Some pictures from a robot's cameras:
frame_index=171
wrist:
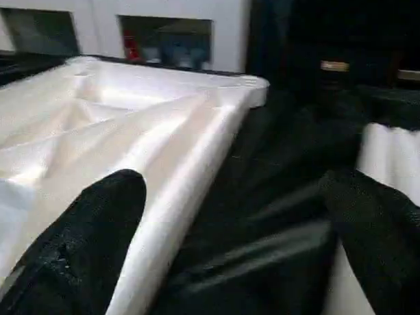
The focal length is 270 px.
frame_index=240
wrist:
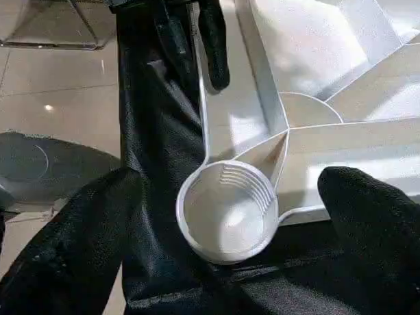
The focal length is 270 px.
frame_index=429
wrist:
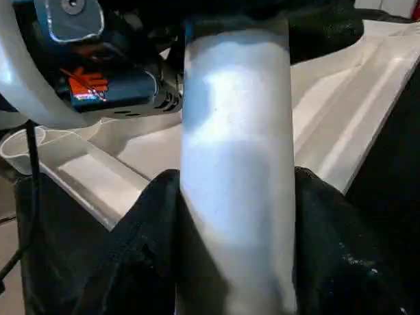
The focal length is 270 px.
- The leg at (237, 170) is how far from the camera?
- 8.0 centimetres.
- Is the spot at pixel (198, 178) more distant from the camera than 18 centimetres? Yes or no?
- No.
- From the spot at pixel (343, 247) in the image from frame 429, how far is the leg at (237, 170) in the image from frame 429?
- 3.4 centimetres.
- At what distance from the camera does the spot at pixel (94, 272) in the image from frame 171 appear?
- 6.5 centimetres.
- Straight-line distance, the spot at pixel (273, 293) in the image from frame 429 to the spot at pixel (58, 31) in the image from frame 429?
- 9.0 centimetres.
